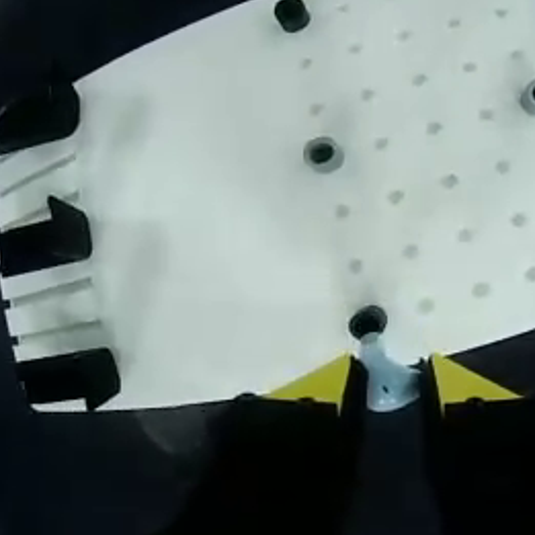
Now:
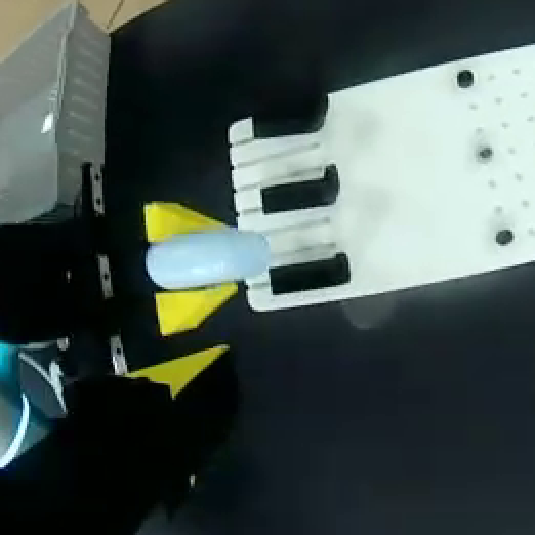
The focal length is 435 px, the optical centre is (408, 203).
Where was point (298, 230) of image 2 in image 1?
[59, 297]
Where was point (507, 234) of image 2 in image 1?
[374, 315]
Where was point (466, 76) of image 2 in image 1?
[294, 9]
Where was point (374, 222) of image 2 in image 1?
[148, 286]
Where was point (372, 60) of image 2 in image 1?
[161, 8]
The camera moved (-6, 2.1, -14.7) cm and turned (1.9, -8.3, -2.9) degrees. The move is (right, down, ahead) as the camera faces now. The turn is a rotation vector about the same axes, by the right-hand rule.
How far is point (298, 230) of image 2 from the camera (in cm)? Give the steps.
Match in image 1: (59, 297)
Lens distortion: too large to triangulate
Depth by eye ≈ 31.8 cm
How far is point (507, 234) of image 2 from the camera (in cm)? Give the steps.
Match in image 1: (374, 315)
Lens distortion: small
With the camera's turn undone = (374, 315) rotated by (-1.9, 8.3, 2.9) degrees = (431, 330)
Shift in y = 330 − 234 = 96 px
Pixels from centre = 330 − 203 = 127 px
Depth = (focal length × move down − pixels from centre × move ahead) ÷ shift = (435 × 2.1 − 127 × (-14.7)) ÷ 96 = (913.5 − (-1866.9)) ÷ 96 = 2780.4 ÷ 96 = 29.0 cm
